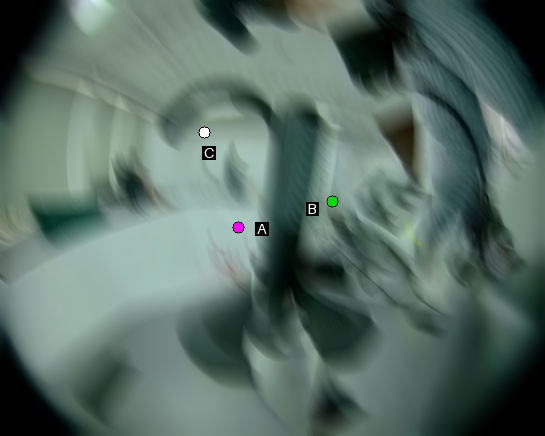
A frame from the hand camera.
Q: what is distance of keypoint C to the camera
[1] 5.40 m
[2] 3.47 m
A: [2]
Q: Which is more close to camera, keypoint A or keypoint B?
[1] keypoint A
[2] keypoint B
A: [1]
